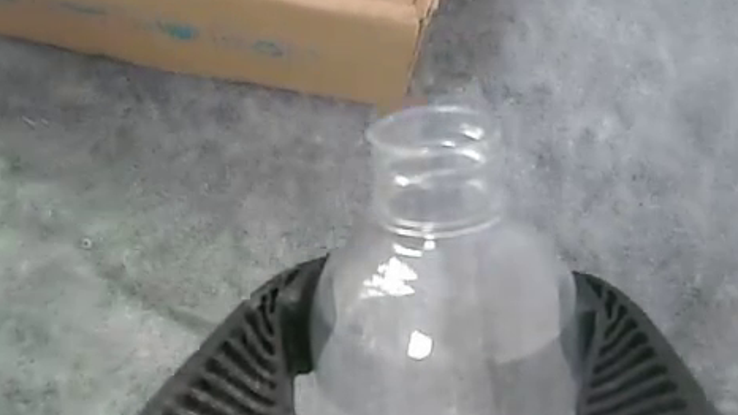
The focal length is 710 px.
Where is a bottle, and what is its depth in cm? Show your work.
Pixel: (444, 311)
Endpoints: (312, 329), (575, 329)
Size in the image = 575 - 312 = 263 px
Real size: about 4.5 cm
Distance = focal length * real size / size in the image = 710 * 4.5 / 263 = 12.1 cm
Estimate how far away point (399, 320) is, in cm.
11.9
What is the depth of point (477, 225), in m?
0.130
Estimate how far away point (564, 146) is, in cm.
23.8
